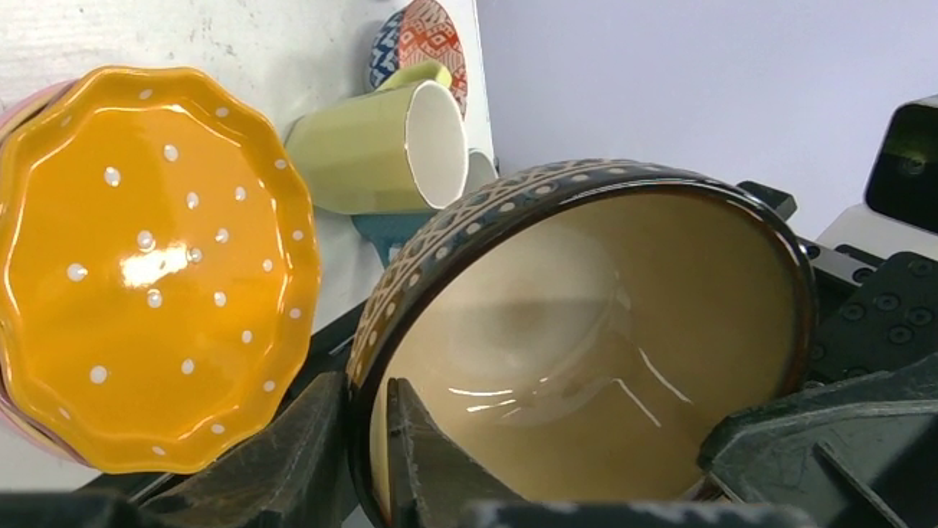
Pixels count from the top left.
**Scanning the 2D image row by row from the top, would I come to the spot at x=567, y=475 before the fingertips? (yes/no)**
No.

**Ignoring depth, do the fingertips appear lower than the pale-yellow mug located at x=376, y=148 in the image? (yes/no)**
Yes.

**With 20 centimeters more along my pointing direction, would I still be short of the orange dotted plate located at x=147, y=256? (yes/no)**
No.

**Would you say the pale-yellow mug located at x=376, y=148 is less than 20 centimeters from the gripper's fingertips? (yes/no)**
No.

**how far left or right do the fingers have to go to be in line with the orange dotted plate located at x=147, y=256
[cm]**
left 11.2

